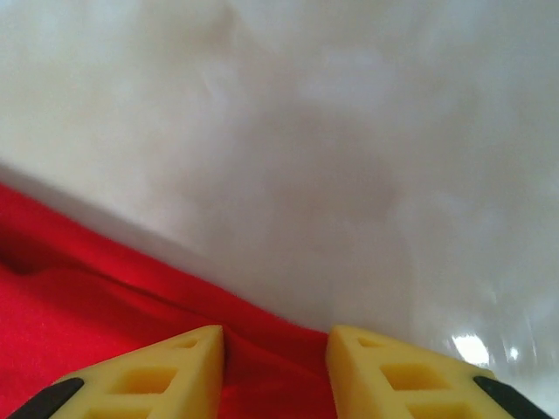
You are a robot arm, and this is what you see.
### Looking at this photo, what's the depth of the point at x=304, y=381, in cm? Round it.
9cm.

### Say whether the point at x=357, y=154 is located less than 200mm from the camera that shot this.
Yes.

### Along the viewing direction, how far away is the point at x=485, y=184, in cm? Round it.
8cm.

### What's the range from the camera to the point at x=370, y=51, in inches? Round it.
3in.

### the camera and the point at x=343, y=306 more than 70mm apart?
Yes.

